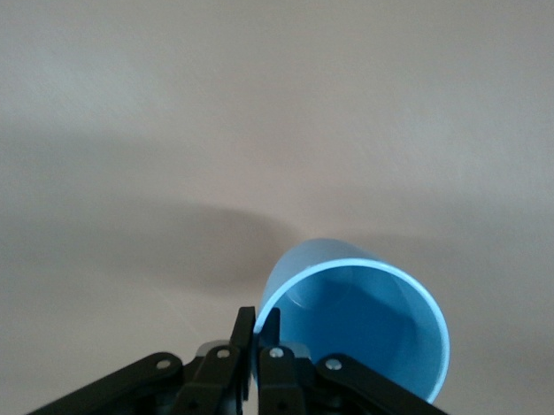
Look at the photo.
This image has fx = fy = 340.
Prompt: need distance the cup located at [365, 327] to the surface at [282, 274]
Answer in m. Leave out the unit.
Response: 0.075

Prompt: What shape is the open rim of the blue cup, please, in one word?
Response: Round

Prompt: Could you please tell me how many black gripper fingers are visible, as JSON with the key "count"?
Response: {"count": 2}

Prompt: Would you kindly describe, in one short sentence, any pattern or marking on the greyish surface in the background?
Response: The surface is mostly plain, with soft, blurry shadows across it.

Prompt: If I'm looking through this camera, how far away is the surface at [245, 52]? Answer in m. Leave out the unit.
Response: 0.264

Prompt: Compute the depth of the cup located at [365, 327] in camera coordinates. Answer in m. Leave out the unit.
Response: 0.196

